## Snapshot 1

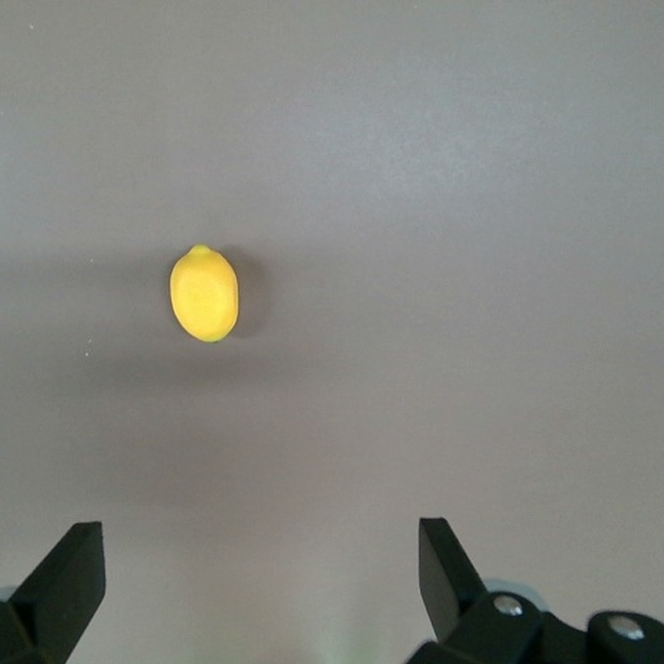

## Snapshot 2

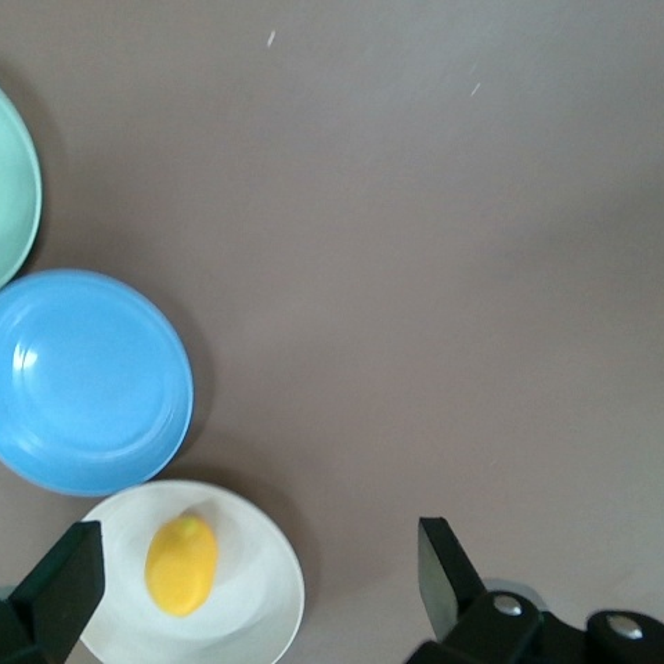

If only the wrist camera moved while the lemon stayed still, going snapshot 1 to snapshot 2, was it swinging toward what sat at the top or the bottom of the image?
the top
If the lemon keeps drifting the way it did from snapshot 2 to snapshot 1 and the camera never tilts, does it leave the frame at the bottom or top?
top
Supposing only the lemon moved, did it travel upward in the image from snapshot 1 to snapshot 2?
no
